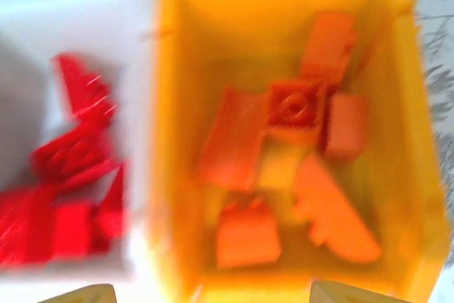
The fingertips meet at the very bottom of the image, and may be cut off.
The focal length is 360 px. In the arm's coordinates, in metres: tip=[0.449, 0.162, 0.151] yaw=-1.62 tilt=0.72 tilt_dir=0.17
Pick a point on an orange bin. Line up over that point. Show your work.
Orange bin: pixel (271, 4)
Going straight down, the gripper lands at: (245, 279)
Offset right in the image ≈ 0.022 m
Offset up in the image ≈ 0.139 m
Image right, in the arm's axes = (cos(yaw), sin(yaw)) = (cos(-1.62), sin(-1.62)) = (-0.049, -0.999)
Image up, in the arm's axes = (-sin(yaw), cos(yaw)) = (0.999, -0.049)
Move = offset right × image right + offset up × image up = 0.022 × (-0.049, -0.999) + 0.139 × (0.999, -0.049) = (0.138, -0.029) m
Target = tip + move = (0.449, 0.162) + (0.138, -0.029) = (0.587, 0.133) m
Distance to move = √(0.138² + (-0.029)²) = 0.141 m
Lined up to begin with (within 0.02 m)? 0.141 ≥ 0.02, so no
